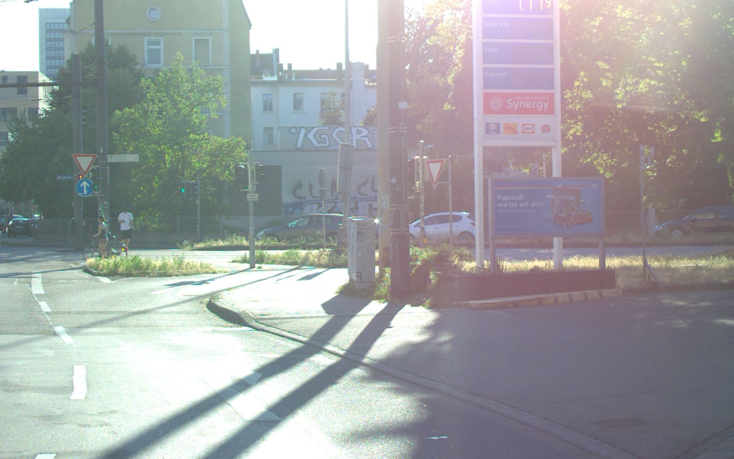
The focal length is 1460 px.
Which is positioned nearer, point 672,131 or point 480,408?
point 480,408

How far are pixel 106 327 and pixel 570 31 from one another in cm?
1251

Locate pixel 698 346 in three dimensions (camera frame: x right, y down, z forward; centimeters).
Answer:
(347, 122, 1531)

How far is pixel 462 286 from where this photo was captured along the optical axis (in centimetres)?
2304

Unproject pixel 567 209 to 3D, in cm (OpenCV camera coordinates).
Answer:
(313, -31, 2285)

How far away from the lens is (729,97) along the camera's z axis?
36412 millimetres

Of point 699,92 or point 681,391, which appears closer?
point 681,391

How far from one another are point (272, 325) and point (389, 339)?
3.87 m

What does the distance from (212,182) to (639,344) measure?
61.8m

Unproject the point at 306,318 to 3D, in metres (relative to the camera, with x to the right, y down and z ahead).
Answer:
(-0.93, 1.36, 22.58)

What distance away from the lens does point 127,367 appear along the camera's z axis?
52.0ft

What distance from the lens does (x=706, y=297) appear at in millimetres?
22306

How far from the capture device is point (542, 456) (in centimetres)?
986

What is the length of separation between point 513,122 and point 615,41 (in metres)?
5.91

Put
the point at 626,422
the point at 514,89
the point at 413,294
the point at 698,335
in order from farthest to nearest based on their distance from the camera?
1. the point at 514,89
2. the point at 413,294
3. the point at 698,335
4. the point at 626,422

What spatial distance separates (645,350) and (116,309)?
1281 cm

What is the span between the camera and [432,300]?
2391 cm

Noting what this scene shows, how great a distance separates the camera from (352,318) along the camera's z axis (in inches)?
859

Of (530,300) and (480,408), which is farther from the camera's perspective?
(530,300)

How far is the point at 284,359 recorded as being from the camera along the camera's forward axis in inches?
665

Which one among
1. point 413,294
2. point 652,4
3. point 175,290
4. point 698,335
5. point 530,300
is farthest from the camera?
point 652,4

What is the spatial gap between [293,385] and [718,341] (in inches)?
188

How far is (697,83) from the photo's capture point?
3392 cm
